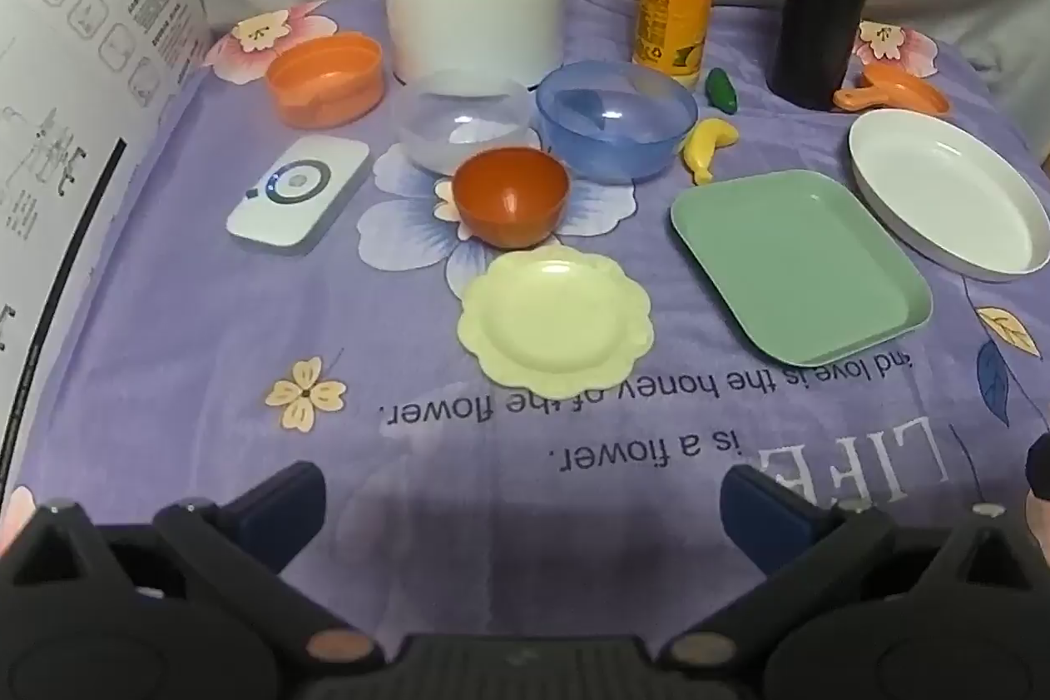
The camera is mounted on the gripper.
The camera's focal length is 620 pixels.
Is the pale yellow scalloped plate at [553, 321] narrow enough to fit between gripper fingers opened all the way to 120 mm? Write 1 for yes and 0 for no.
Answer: 1
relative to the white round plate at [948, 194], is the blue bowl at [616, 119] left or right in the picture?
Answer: left
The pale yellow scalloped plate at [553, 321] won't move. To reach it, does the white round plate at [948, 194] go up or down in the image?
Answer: down
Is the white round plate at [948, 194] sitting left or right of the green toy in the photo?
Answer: right
